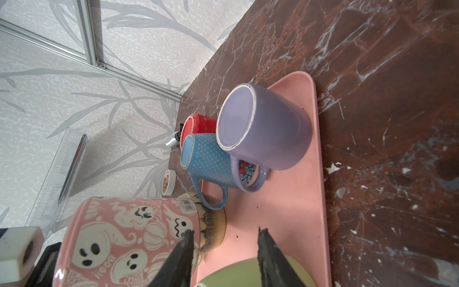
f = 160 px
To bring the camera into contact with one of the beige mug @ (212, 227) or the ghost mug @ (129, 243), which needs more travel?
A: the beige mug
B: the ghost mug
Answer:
A
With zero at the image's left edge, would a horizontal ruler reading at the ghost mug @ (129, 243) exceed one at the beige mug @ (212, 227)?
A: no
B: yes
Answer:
A
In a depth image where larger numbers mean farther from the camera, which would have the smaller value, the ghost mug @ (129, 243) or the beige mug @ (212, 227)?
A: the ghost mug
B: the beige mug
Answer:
A
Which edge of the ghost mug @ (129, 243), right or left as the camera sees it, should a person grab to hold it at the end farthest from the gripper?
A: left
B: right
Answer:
A
